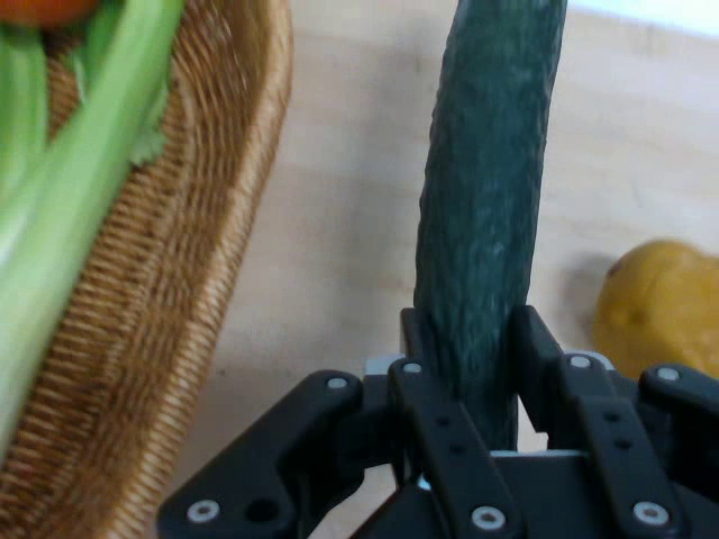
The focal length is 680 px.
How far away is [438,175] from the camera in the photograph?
19.2 centimetres

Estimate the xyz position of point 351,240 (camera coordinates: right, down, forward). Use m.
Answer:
(-0.004, -0.012, 0.301)

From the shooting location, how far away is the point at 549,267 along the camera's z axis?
30.3cm

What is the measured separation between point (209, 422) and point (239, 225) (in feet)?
0.314

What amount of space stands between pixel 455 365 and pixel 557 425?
1.58 inches

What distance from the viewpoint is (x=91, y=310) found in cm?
27.5

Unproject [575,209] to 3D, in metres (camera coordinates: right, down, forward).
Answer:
(0.099, -0.027, 0.314)

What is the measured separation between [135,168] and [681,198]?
0.248 meters

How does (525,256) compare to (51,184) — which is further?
(51,184)

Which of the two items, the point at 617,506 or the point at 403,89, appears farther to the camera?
the point at 403,89

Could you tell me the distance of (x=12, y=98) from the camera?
288mm

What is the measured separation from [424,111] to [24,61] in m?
0.179

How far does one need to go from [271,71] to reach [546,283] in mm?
150

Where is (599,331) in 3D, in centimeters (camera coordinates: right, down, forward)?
(9.5, 2.5, 27.2)

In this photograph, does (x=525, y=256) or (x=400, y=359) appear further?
(x=525, y=256)

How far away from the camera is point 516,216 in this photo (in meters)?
0.186

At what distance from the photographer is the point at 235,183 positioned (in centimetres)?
22.2

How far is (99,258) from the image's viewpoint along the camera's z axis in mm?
282

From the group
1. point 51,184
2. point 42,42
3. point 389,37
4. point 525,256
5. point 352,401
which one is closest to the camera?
point 352,401

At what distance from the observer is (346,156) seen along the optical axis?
31.5 cm

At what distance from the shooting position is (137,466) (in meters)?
0.193

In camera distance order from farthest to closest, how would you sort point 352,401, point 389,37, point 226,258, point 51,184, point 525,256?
1. point 389,37
2. point 51,184
3. point 226,258
4. point 525,256
5. point 352,401

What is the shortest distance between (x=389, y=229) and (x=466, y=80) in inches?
4.59
